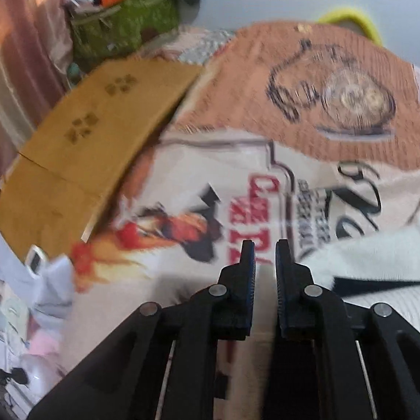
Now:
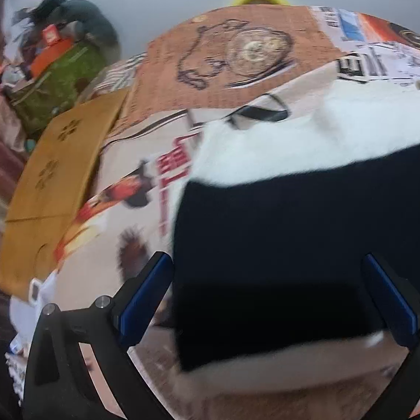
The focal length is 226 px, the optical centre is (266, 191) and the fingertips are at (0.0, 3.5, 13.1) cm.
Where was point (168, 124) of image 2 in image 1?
[247, 151]
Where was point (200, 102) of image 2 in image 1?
[286, 137]
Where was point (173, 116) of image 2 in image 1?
[255, 143]
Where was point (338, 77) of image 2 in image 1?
out of view
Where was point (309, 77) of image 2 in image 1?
[410, 178]
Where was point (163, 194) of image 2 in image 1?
[231, 253]
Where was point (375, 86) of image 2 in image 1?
out of view
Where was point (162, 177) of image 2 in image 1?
[232, 229]
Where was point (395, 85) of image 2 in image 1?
out of view
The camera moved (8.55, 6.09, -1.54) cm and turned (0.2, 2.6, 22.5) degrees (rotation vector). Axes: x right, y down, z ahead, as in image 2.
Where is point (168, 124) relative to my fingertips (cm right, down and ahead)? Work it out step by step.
Same point in image 1: (247, 151)
Lens distortion: too large to triangulate
Estimated depth ≈ 28.9 cm
Right of the camera ≈ -13.8 cm
Down from the camera ≈ -9.3 cm
Offset = (right, down, depth) - fingertips = (-13.8, -9.3, 28.9) - (0.0, 3.5, 13.1) = (-13.8, -12.8, 15.8) cm
If I closed now, would that point be between the fingertips? no
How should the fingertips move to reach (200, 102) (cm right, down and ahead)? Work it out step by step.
Same point in image 1: (286, 137)
Lens distortion: too large to triangulate
Estimated depth ≈ 31.4 cm
Right of the camera ≈ -10.1 cm
Down from the camera ≈ -13.4 cm
Offset = (right, down, depth) - fingertips = (-10.1, -13.4, 31.4) - (0.0, 3.5, 13.1) = (-10.1, -16.9, 18.3) cm
If I closed now, would that point be between the fingertips? no
